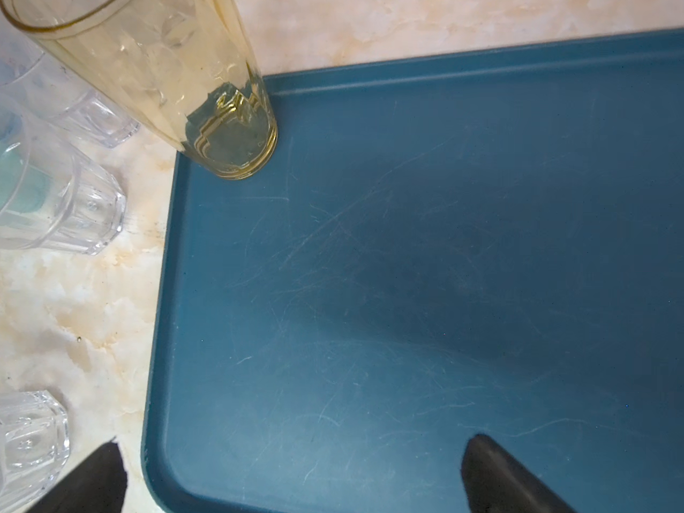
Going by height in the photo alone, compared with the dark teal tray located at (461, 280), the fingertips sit lower.
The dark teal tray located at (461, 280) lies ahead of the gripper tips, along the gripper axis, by 11.4 centimeters.
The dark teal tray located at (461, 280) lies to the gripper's right.
